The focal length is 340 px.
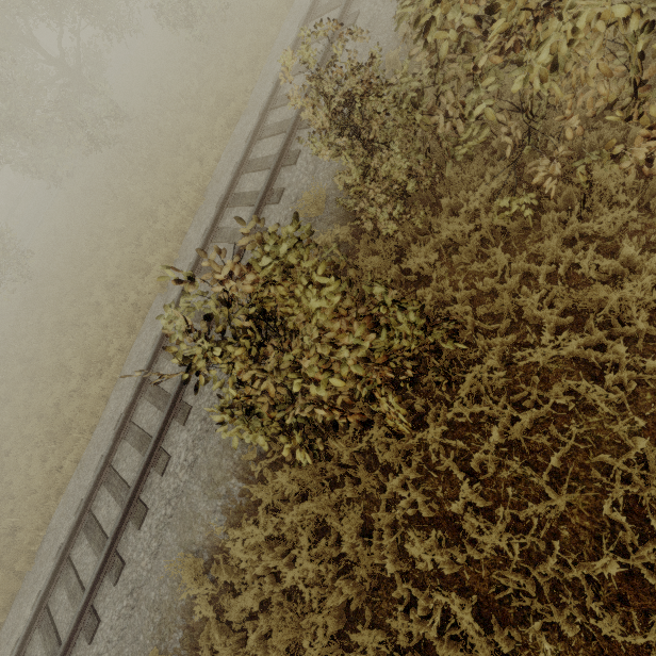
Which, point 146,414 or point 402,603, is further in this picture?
point 146,414

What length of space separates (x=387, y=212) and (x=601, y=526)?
507cm

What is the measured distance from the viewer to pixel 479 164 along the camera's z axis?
558 cm

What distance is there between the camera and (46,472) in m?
10.4

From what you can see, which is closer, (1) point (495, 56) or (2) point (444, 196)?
(1) point (495, 56)

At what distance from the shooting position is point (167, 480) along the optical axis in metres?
6.63

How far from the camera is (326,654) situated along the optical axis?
447 cm

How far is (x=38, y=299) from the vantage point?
15951mm

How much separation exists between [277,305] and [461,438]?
3091 millimetres

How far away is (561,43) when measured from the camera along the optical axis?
3141 millimetres

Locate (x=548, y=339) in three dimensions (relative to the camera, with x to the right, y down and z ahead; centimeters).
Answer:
(289, 14, 449)

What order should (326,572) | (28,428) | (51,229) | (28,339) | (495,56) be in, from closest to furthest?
1. (495,56)
2. (326,572)
3. (28,428)
4. (28,339)
5. (51,229)

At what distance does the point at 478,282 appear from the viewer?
5.08 m

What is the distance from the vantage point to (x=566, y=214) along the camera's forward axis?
4.75 metres

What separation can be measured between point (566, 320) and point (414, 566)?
3699 millimetres

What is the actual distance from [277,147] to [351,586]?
29.9 feet

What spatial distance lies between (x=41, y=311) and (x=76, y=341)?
558 cm

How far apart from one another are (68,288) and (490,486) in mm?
17077

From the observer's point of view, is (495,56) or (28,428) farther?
(28,428)

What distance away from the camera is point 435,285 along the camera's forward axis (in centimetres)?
554

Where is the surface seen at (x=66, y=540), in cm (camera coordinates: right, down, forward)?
(-573, 466, 742)

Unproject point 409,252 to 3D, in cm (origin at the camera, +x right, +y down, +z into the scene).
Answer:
(138, -127, 579)

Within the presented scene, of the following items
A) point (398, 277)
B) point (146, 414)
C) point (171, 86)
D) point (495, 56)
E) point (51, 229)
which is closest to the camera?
point (495, 56)
